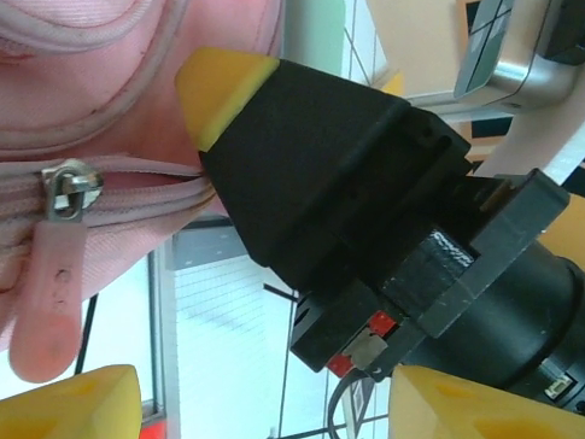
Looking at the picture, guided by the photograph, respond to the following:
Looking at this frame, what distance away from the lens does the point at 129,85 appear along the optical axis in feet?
0.47

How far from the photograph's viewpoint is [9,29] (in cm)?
9.8

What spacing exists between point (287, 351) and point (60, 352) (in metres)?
0.26

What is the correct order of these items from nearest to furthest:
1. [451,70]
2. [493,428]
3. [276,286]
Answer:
1. [493,428]
2. [276,286]
3. [451,70]

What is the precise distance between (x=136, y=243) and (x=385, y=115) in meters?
0.08

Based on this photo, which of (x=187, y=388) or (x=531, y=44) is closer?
(x=531, y=44)

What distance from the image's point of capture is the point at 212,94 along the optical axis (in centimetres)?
13.6

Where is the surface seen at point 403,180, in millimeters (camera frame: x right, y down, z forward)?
(30, -11, 133)

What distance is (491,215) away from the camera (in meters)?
0.10

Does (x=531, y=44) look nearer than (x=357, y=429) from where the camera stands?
Yes

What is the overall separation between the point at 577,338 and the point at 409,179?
6.1cm

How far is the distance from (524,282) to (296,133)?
73 millimetres

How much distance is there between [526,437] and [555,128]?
0.09m

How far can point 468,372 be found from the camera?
0.13 meters

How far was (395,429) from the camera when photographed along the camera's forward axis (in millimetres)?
93

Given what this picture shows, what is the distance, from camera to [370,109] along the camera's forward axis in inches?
4.92

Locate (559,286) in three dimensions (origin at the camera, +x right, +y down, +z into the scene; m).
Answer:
(0.074, 0.019, 0.137)

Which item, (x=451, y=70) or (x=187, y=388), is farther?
(x=451, y=70)

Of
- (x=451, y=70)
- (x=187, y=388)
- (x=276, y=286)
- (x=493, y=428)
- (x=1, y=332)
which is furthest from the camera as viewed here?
(x=451, y=70)

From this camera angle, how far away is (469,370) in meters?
0.13

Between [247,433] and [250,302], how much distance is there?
0.07 meters

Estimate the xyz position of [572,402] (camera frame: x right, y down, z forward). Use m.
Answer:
(0.073, 0.048, 0.131)

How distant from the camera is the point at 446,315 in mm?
105
